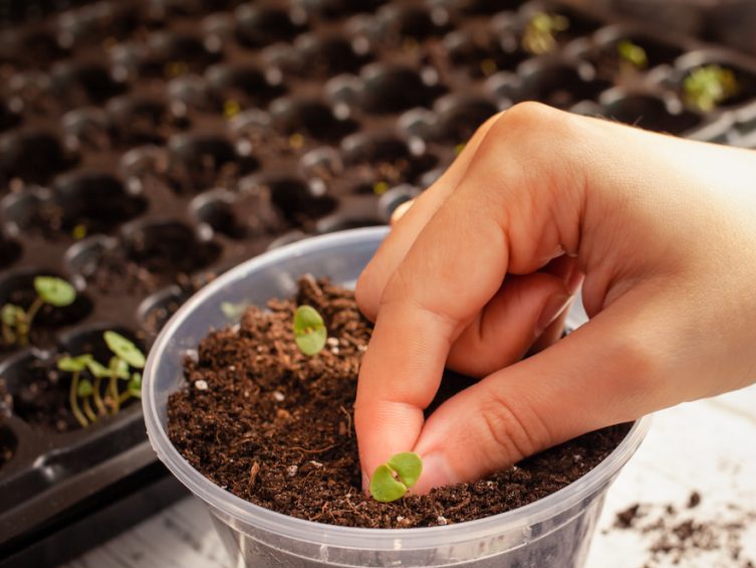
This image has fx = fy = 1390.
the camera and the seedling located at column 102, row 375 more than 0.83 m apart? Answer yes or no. no
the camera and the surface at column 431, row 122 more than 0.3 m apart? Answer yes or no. yes
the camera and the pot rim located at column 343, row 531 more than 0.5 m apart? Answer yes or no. no
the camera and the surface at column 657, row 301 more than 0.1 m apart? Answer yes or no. yes
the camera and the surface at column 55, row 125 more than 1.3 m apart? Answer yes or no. no
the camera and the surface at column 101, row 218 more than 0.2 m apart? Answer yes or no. yes
